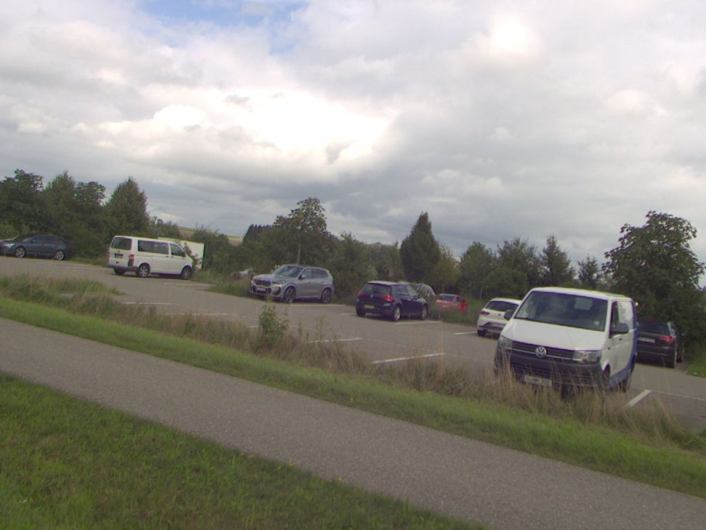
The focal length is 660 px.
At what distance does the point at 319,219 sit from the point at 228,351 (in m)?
21.4

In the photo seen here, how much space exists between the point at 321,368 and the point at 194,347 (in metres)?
2.34

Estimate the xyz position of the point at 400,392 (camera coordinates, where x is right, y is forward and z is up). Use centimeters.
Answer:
(70, 960, -181)

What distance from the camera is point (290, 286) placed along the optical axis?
2813 centimetres

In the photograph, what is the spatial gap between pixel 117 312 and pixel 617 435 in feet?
38.0

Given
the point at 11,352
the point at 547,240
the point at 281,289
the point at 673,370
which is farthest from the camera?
the point at 547,240

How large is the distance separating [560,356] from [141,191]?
5676 centimetres

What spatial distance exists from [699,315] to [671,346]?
4783mm

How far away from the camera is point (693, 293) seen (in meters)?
24.0

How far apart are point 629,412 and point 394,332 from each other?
11645mm

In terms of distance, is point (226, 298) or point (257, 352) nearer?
point (257, 352)

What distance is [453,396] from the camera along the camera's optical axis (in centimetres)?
1100

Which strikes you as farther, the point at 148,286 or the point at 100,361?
the point at 148,286

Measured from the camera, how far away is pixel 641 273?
25265 mm

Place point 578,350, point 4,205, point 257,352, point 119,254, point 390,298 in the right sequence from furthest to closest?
point 4,205 → point 119,254 → point 390,298 → point 257,352 → point 578,350

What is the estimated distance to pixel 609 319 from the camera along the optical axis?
11.2 metres

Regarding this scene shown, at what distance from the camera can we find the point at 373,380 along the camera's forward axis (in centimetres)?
1138

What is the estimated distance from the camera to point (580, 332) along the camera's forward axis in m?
10.9

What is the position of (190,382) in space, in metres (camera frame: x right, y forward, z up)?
(-2.20, 8.93, -1.53)

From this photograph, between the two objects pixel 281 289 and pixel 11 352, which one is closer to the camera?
pixel 11 352

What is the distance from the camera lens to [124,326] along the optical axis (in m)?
13.2

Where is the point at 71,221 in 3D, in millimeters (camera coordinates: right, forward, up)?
(-19317, 45913, 2875)

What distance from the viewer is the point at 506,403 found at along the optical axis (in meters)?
10.3
